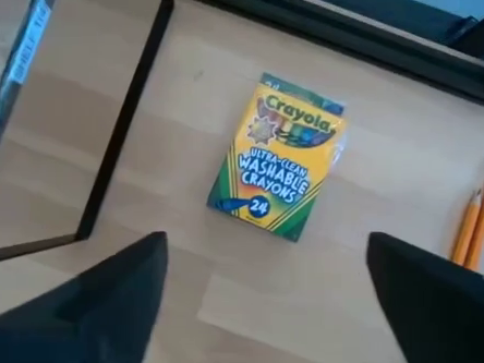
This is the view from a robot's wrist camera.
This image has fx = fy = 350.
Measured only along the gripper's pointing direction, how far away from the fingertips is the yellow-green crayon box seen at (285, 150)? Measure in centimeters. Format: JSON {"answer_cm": 15.5}
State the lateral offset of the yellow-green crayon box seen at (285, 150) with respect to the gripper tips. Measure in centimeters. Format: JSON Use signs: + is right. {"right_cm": 2.8}
